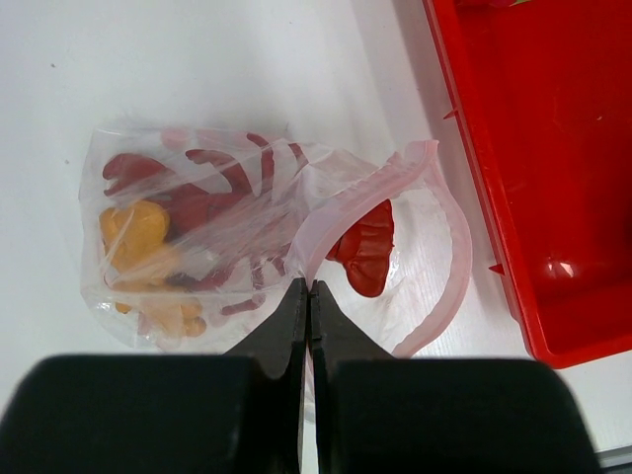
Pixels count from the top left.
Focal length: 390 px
| depth reading for the spot at (361, 349) | 8.4 centimetres |
| farther item, the spot at (456, 371) vs the spot at (215, 30) | The spot at (215, 30) |
| the spot at (213, 16) range from camera | 35.3 centimetres |
| the spot at (235, 244) depth (from camera) | 34.2 centimetres |
| camera depth of the spot at (325, 135) | 35.9 centimetres |
| depth of the spot at (277, 46) | 35.3 centimetres |
